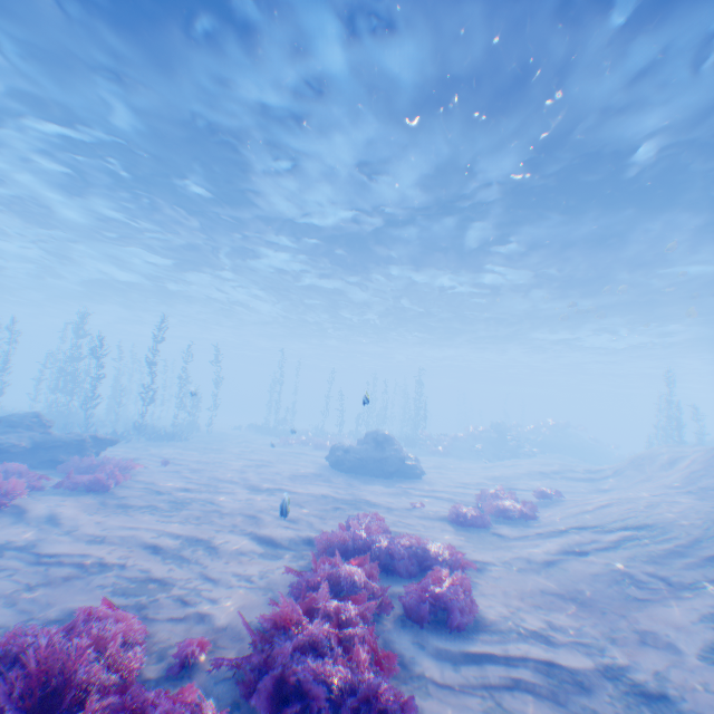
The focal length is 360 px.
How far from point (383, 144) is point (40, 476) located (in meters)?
15.7

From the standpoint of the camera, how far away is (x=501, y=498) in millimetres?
12359

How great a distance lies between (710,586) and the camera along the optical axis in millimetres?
5922

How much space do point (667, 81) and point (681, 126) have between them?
81.4 inches

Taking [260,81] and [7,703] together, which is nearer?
[7,703]

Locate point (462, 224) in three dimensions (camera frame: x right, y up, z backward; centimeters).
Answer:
(522, 655, -1769)

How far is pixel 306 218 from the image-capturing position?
60.9 feet

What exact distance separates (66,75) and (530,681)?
18.7 m

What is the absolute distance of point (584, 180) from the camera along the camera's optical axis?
13742 mm

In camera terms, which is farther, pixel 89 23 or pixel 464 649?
pixel 89 23

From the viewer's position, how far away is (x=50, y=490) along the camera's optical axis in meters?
10.2

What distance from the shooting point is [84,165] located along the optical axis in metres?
16.0

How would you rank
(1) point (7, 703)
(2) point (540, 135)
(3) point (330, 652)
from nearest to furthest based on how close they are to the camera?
1. (1) point (7, 703)
2. (3) point (330, 652)
3. (2) point (540, 135)

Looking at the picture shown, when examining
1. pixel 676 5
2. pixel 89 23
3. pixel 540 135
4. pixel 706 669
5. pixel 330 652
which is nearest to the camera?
pixel 330 652

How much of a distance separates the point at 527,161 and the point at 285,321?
32837 mm

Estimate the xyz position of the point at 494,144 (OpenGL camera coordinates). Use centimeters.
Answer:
(480, 741, -1245)

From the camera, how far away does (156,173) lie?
1606 centimetres

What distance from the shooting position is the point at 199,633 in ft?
15.4

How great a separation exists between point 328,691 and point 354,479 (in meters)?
13.1

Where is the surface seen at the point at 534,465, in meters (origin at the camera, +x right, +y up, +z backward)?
(10.63, -6.50, -21.33)

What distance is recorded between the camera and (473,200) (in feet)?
51.4

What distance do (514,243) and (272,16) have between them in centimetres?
1473

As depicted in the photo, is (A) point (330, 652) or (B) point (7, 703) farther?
(A) point (330, 652)
